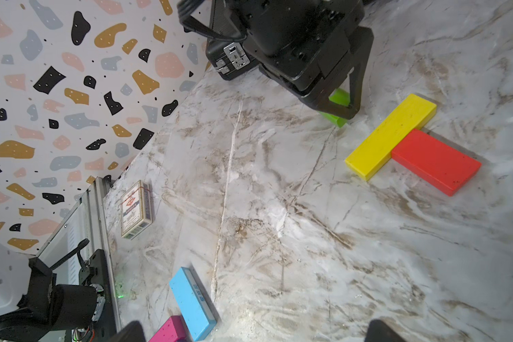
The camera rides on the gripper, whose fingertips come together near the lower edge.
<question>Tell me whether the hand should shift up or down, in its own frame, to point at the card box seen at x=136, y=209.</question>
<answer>down</answer>
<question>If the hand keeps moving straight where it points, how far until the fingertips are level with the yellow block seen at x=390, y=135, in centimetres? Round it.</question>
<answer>17 centimeters</answer>
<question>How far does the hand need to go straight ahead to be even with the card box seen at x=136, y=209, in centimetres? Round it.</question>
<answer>30 centimeters</answer>
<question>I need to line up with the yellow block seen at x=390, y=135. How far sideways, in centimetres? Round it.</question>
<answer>13 centimeters right</answer>
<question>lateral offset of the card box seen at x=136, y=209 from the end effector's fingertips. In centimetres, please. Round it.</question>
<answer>22 centimeters left</answer>
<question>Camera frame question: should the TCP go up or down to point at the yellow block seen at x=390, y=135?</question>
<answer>up</answer>
